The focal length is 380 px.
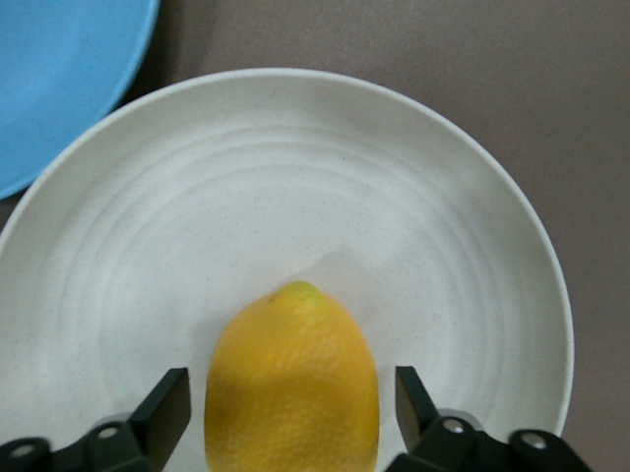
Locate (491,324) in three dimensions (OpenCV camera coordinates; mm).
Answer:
(73, 37, 159)

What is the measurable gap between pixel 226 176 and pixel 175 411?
90 mm

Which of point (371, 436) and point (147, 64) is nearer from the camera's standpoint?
point (371, 436)

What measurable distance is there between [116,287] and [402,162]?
0.12 meters

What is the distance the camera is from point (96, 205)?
0.14 meters

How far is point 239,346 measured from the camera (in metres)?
0.13

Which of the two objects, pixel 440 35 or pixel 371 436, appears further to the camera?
pixel 440 35

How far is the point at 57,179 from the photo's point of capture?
12.6 centimetres

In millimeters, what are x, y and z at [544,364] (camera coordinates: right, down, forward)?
(92, 51, 153)

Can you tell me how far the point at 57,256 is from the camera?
0.14 metres

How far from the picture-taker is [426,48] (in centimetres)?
15.7

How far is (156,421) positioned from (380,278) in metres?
0.10

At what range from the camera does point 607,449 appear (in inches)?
7.25

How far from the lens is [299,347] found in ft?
0.41

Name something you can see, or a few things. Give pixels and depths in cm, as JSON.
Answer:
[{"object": "lemon", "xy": [292, 383], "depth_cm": 12.1}, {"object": "plate", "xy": [295, 177], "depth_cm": 15.4}]

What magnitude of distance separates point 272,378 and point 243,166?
0.08m

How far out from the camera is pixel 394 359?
0.543 feet
